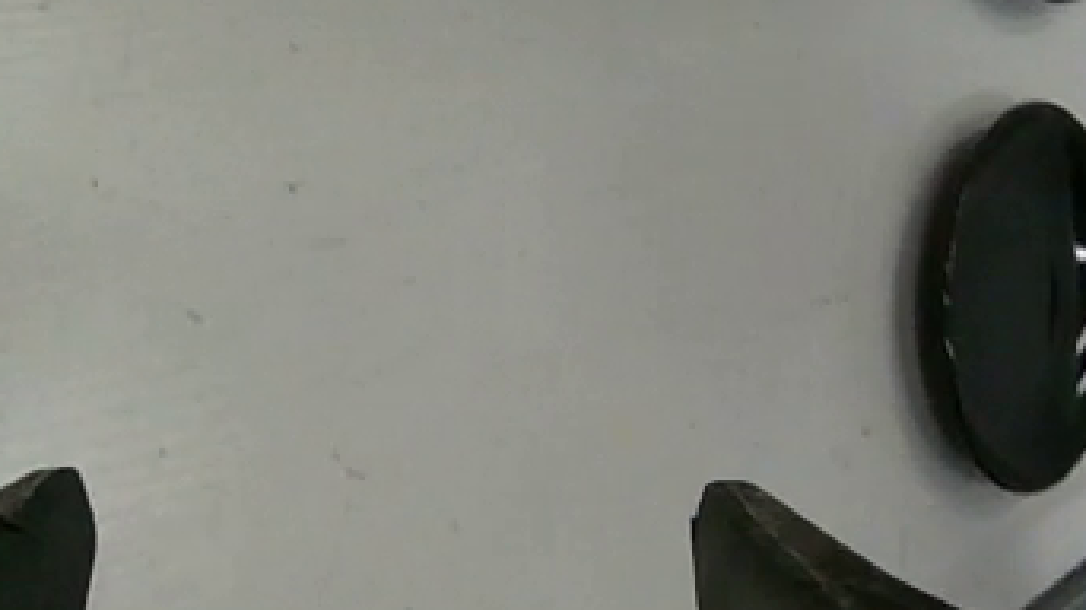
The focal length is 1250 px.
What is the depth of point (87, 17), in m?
0.241
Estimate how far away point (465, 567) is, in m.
0.312
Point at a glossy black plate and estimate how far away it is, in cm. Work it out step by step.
Pixel: (1020, 297)
Endpoints: (1022, 106), (1022, 490)
Size in pixels = 490 - 106 = 384 px
True size: about 14.4 cm
Distance from the camera = focal length * true size / size in pixels = 1250 * 14.4 / 384 = 46.9 cm
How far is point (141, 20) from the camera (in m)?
0.248
